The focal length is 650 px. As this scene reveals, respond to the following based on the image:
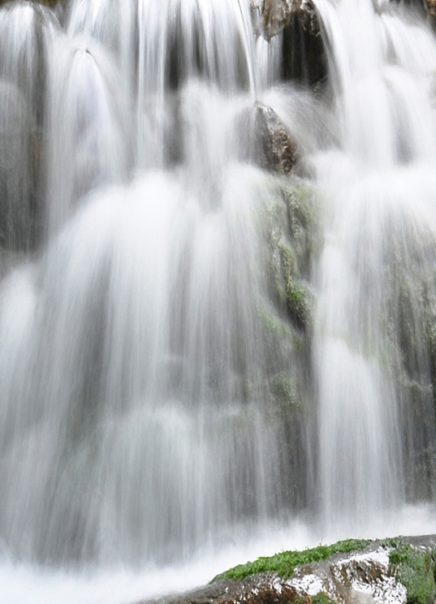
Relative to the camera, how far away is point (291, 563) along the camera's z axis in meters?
3.27

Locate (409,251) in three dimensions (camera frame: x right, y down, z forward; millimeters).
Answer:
(1404, -370, 4762)

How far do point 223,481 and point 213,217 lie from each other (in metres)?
1.92

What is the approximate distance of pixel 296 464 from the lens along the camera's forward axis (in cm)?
423

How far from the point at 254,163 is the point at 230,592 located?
3.23 metres

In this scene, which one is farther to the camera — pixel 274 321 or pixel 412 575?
pixel 274 321

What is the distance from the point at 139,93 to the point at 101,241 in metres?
1.50

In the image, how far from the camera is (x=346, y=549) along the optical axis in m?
3.37

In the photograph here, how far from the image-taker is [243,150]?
17.2 ft

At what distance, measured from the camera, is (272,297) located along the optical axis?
4.56 metres

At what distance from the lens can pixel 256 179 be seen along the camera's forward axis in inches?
198

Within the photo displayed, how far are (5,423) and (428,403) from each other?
293cm

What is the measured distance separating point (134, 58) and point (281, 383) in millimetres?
3106

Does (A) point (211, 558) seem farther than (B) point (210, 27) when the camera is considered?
No

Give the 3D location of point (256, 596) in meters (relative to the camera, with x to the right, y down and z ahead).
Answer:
(0.19, 1.43, 3.10)

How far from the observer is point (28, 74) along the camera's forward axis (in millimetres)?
5335

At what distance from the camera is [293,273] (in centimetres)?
466

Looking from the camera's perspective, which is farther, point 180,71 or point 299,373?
point 180,71

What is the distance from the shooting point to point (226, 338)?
445cm

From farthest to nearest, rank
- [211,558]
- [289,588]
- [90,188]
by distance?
1. [90,188]
2. [211,558]
3. [289,588]

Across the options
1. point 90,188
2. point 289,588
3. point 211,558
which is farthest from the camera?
point 90,188

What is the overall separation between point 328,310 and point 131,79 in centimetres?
265

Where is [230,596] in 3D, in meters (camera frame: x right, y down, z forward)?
(0.06, 1.46, 3.14)
